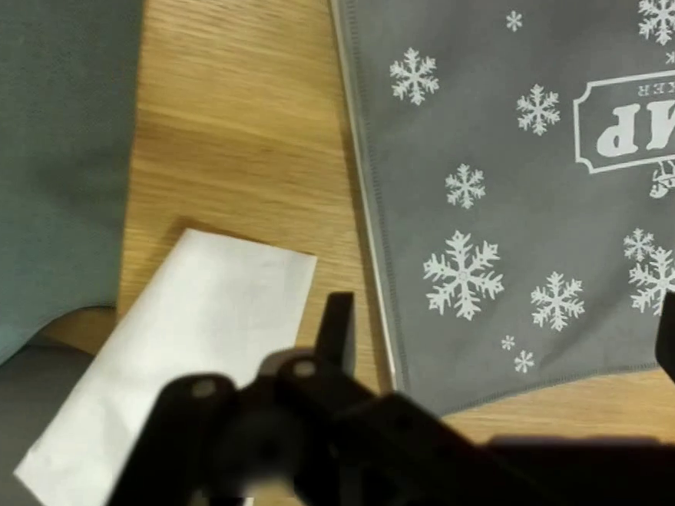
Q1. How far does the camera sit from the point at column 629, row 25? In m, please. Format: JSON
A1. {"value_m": 0.247}

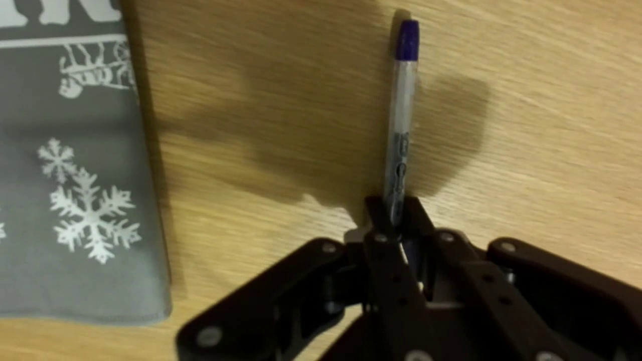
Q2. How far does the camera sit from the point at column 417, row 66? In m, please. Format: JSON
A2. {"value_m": 0.144}

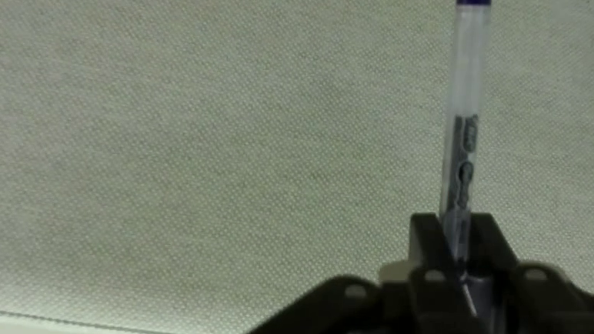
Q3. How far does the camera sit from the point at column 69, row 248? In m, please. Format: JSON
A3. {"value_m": 0.293}

